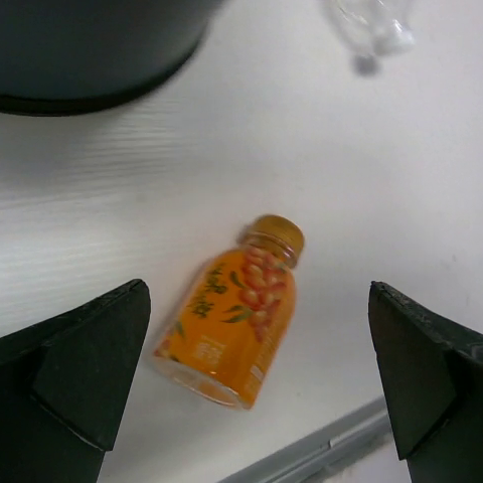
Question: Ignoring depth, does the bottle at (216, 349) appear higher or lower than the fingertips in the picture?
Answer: The bottle at (216, 349) is lower in the picture.

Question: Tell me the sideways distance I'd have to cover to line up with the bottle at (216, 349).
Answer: Around 22 mm to the left.

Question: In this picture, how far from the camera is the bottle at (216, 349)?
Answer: Its depth is about 199 mm.

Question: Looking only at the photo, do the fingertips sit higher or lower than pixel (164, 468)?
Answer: In the photo, the fingertips appear higher than pixel (164, 468).

